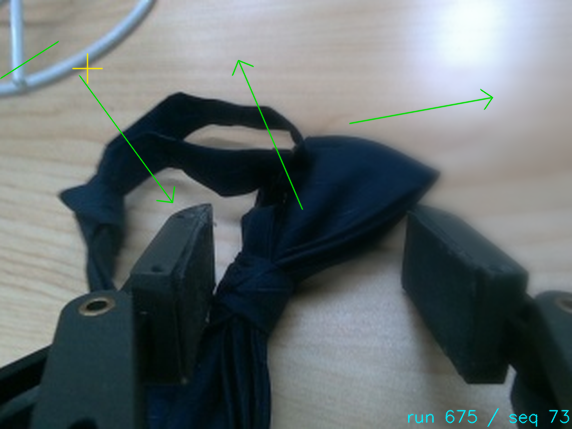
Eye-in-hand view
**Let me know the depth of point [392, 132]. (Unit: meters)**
The estimated depth of point [392, 132] from the camera is 0.138 metres.

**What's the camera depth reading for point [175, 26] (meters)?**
Measured from the camera, point [175, 26] is 0.202 metres away.

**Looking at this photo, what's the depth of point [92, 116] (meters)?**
From the lens, point [92, 116] is about 0.178 metres away.

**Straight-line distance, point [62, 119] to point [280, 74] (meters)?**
Taking depth into account, point [62, 119] and point [280, 74] are 0.105 metres apart.

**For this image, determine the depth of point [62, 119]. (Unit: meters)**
The camera sees point [62, 119] at a depth of 0.182 metres.

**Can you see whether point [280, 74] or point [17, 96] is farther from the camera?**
Comparing point [280, 74] with point [17, 96], the object at greater depth is point [17, 96].

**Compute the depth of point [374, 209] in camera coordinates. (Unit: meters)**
The estimated depth of point [374, 209] from the camera is 0.097 metres.

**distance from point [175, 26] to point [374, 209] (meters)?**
The distance from point [175, 26] to point [374, 209] is 0.163 metres.

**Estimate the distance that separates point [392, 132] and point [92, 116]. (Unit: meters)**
The 3D distance between point [392, 132] and point [92, 116] comes to 0.133 metres.

